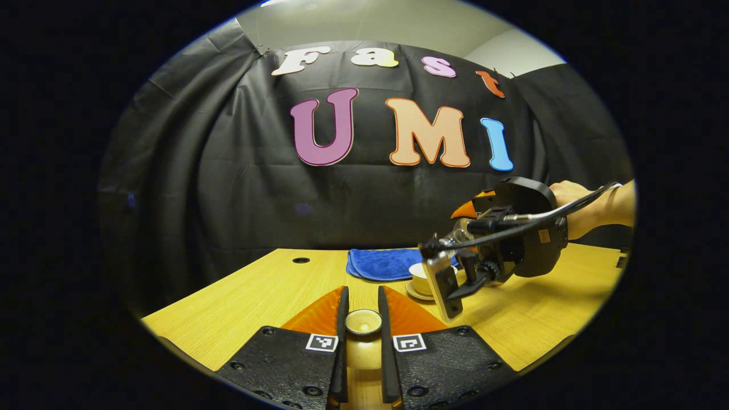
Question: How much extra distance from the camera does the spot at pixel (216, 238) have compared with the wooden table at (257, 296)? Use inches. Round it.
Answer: 12

